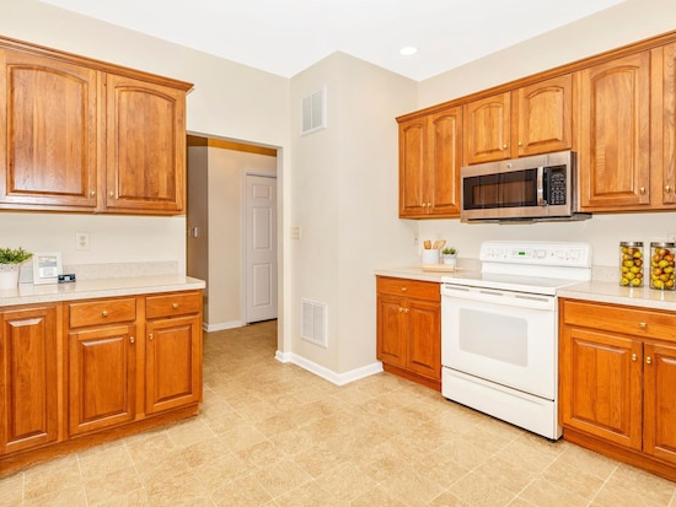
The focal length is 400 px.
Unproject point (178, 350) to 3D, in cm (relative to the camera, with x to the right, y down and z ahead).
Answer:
(-103, 63, 258)

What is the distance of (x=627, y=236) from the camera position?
276 centimetres

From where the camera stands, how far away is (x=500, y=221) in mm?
3256

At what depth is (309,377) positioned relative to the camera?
11.6ft

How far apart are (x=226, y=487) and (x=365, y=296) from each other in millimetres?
1946

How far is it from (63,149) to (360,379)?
277 centimetres

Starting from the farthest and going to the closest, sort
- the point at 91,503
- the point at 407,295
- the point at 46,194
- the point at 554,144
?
the point at 407,295 → the point at 554,144 → the point at 46,194 → the point at 91,503

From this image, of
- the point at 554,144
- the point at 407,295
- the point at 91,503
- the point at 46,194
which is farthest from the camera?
the point at 407,295

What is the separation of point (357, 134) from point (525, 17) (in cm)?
145

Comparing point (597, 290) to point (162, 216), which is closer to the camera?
point (597, 290)

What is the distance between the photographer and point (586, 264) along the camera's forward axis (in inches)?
111

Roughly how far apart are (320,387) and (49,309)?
201 centimetres

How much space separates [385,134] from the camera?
3700mm

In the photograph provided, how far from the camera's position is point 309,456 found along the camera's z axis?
2.32 meters

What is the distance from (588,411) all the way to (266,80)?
352cm

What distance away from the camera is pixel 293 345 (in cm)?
394

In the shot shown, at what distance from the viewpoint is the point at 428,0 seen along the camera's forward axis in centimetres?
265

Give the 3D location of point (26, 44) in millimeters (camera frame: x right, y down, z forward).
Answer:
(-1746, -1171, 2171)

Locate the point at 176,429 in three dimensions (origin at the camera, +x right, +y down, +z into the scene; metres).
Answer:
(-1.04, 1.13, 2.58)

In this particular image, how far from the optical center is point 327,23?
2.91 meters

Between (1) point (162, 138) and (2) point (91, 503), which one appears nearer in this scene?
(2) point (91, 503)

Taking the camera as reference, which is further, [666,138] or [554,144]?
[554,144]

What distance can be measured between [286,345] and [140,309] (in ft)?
5.82
